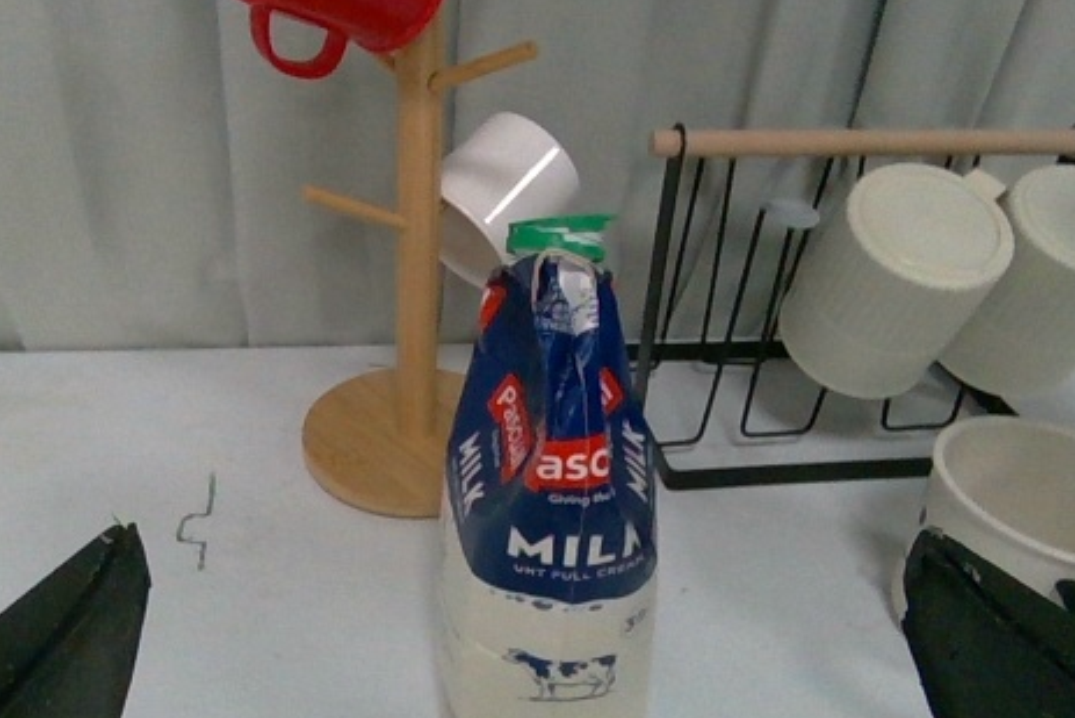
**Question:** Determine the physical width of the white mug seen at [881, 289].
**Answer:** 2.9 inches, roughly.

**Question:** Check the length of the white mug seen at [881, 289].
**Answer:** It measures roughly 4.8 inches.

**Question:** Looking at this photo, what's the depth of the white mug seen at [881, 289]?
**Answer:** About 16.3 inches from the camera.

